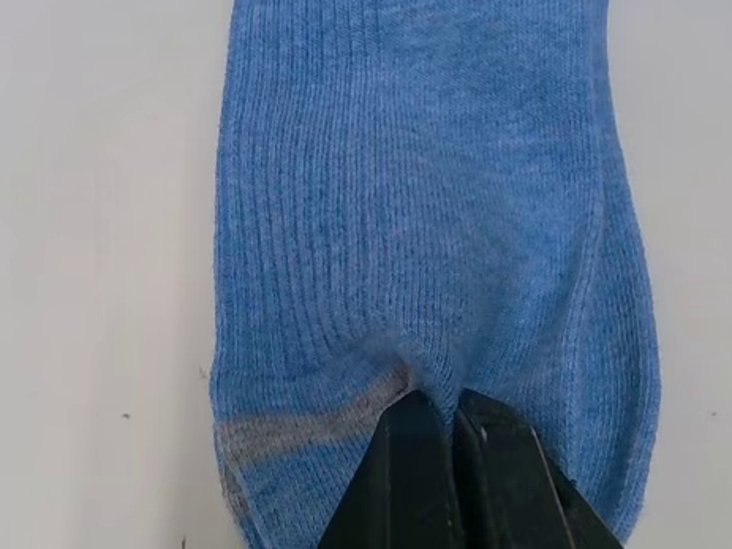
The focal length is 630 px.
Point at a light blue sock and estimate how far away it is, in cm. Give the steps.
Pixel: (426, 222)
Opposite edges: (217, 291), (648, 291)
Apparent span = 648 − 217 = 431 px
True span ≈ 7.8 cm
Depth = focal length × true span / apparent span = 630 × 7.8 / 431 = 11.4 cm
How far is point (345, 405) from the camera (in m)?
0.104
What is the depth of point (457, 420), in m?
0.085
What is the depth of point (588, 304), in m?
0.107
